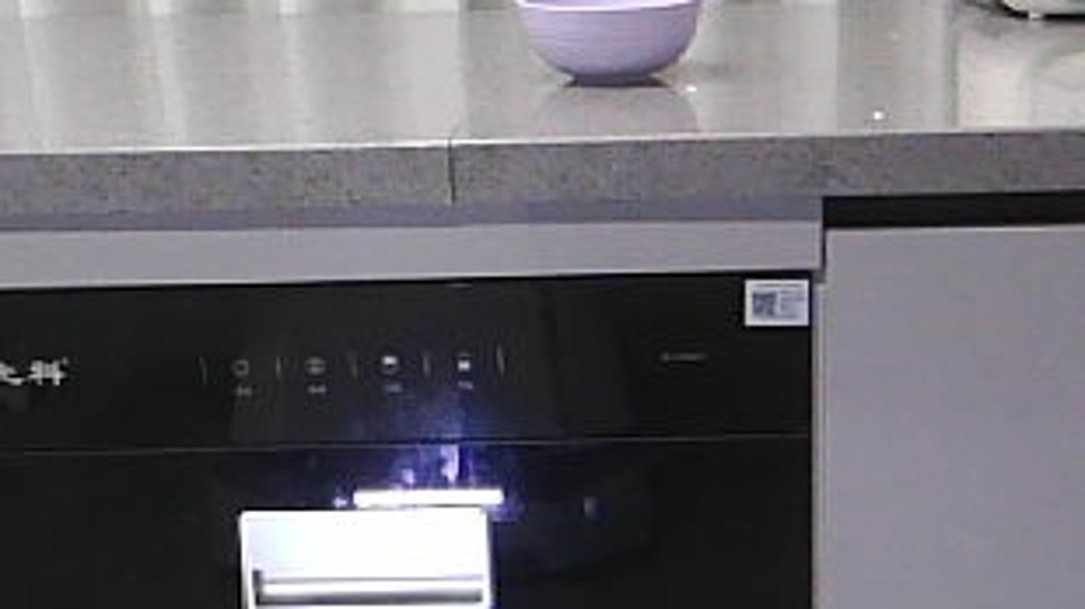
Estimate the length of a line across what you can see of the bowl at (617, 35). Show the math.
Physical span ≈ 11.8 cm
Edge pixels: (526, 35), (691, 35)
Span in pixels = 691 - 526 = 165 px
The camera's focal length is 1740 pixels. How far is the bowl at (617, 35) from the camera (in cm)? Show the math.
Depth = focal length · physical span / span in pixels = 1740 · 11.8 / 165 = 124.4 cm
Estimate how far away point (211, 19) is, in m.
1.625
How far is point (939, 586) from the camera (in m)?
1.157
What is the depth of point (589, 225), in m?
1.082
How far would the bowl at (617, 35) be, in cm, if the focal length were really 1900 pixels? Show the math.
Depth = focal length · physical span / span in pixels = 1900 · 11.8 / 165 = 135.9 cm
